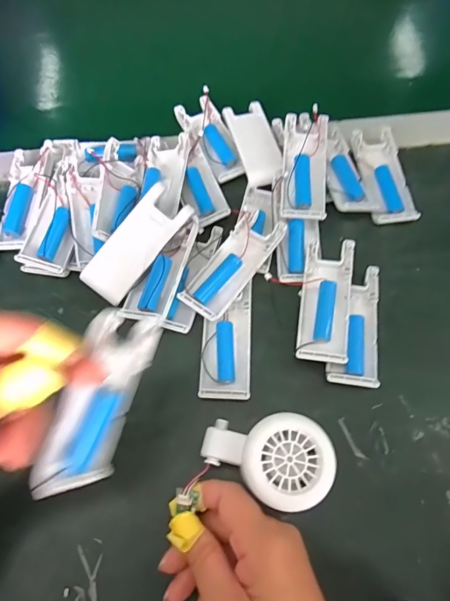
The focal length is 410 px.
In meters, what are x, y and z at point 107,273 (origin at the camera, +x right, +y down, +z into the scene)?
(-0.096, -0.022, 0.331)

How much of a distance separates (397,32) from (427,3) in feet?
0.201

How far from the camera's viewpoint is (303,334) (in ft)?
1.092

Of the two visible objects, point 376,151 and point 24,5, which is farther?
point 24,5

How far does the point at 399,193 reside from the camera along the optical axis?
386 mm

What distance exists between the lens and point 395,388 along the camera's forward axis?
321mm

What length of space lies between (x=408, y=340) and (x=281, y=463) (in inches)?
6.20

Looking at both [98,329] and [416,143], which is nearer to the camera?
[98,329]

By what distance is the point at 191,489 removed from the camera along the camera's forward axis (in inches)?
10.31

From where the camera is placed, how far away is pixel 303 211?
35.7 cm

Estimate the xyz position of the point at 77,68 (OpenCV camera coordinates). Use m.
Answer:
(-0.264, -0.415, 0.732)

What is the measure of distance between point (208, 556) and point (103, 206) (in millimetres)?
270

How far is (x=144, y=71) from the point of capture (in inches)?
31.28

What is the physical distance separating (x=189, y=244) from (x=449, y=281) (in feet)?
0.753

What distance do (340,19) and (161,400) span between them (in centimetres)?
82.0

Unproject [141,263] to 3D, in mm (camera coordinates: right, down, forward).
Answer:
(-69, -30, 334)

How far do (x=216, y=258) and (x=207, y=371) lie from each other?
97 mm

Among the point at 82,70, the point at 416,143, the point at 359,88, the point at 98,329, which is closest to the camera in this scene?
the point at 98,329

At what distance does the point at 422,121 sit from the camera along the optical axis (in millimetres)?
432

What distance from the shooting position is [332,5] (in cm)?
77.2

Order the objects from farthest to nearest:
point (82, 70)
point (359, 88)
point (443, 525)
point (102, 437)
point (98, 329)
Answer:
point (359, 88)
point (82, 70)
point (443, 525)
point (102, 437)
point (98, 329)

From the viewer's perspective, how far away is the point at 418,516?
11.11 inches

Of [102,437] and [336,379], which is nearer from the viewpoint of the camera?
[102,437]
